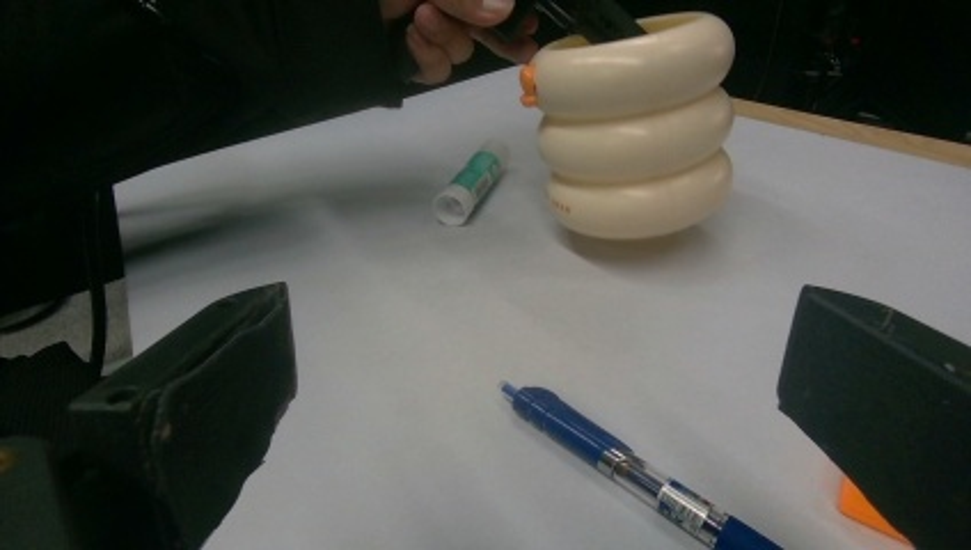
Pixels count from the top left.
the green-and-white glue stick real width (inches) = 1
the blue pen depth from viewpoint (inches) = 7
farther target (the green-and-white glue stick, the cup) = green-and-white glue stick
